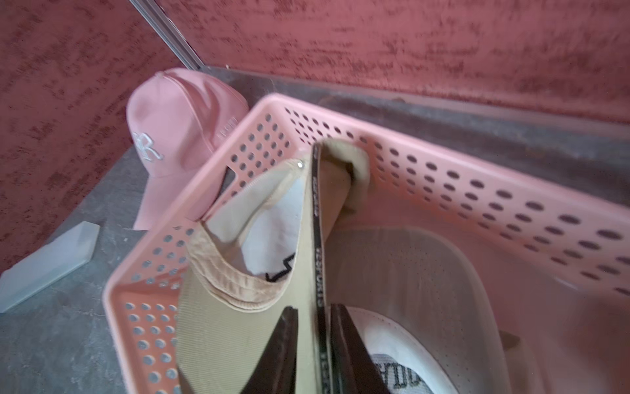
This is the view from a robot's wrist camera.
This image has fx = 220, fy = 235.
the pink cap horizontal offset from tool tip = Left by 7.3 inches.
Fingers up or down in cam image for the pink cap = Up.
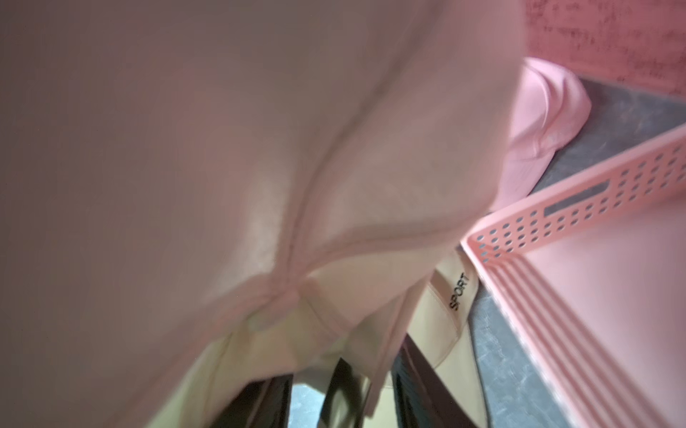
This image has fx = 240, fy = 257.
the pink cap horizontal offset from tool tip = Right by 11.6 inches.
Fingers up or down in cam image for the pink cap = Up.
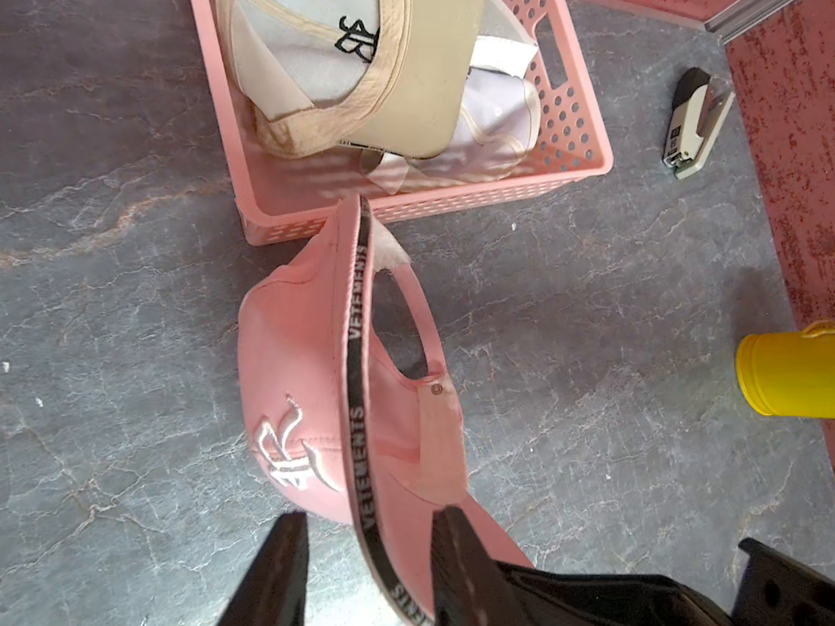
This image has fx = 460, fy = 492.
the pink perforated plastic basket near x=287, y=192 horizontal offset from tool tip = Left by 2.7 inches.
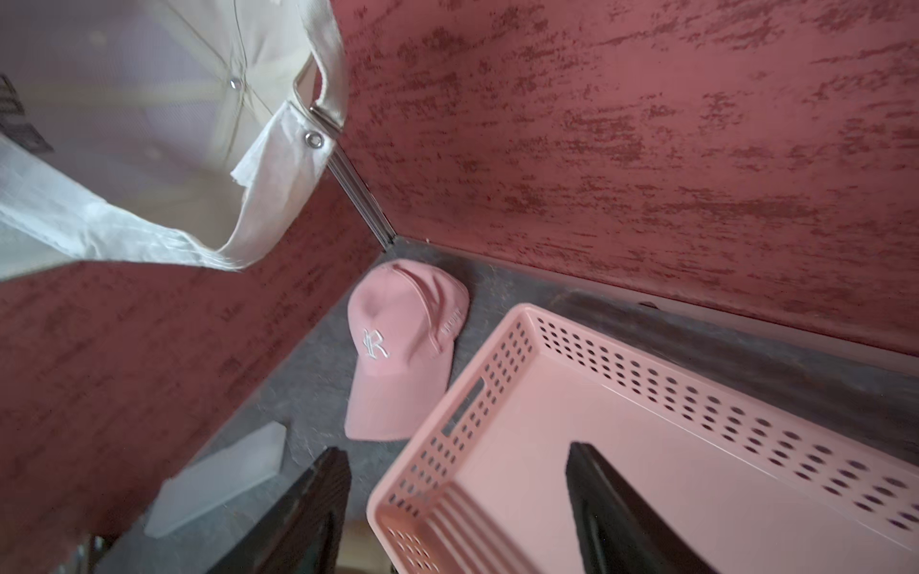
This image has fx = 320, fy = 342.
the pink cap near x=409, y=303 horizontal offset from tool tip = Left by 2.5 inches.
